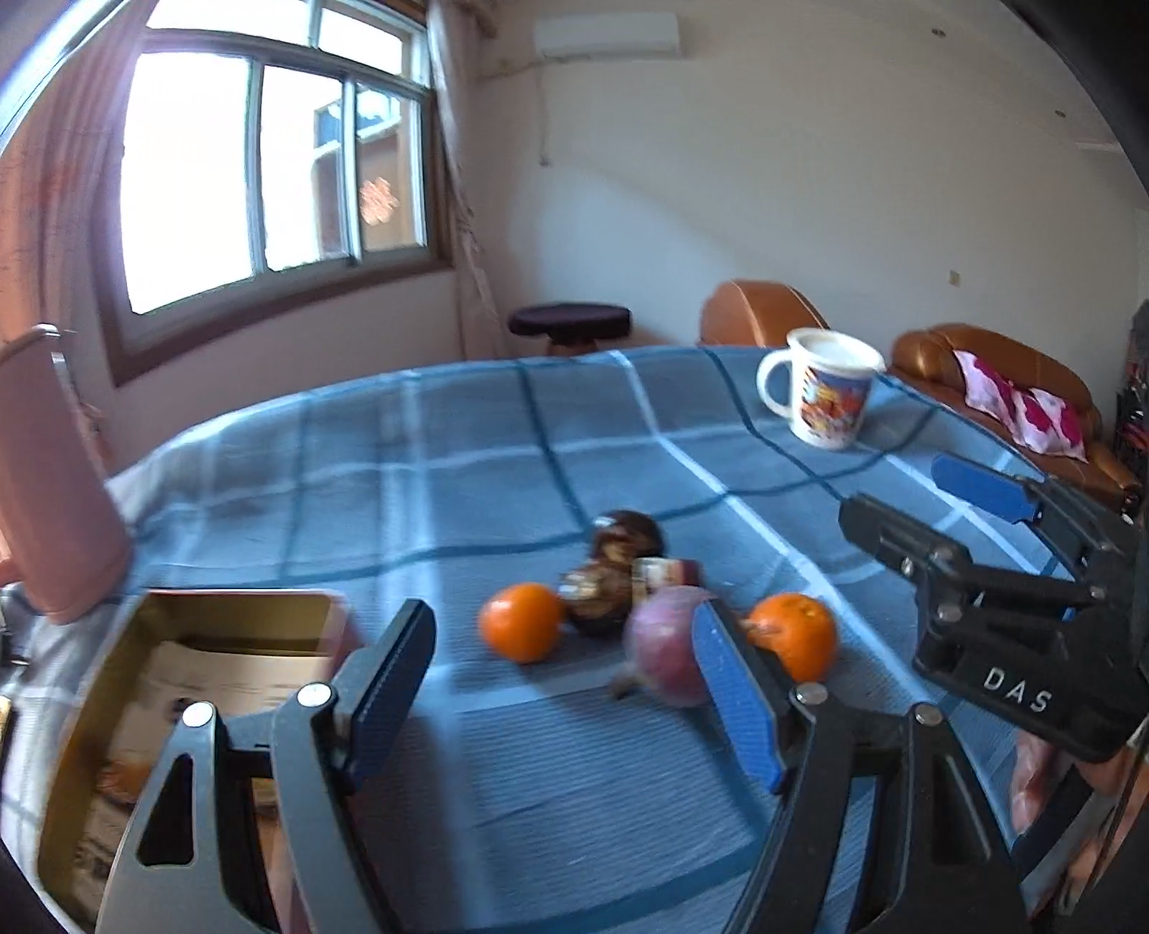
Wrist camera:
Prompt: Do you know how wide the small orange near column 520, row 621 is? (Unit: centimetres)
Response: That'd be about 4 centimetres.

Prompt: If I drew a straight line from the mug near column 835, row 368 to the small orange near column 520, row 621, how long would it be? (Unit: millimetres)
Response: I'd say 333 millimetres.

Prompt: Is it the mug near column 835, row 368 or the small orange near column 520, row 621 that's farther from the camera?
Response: The mug sits farther back.

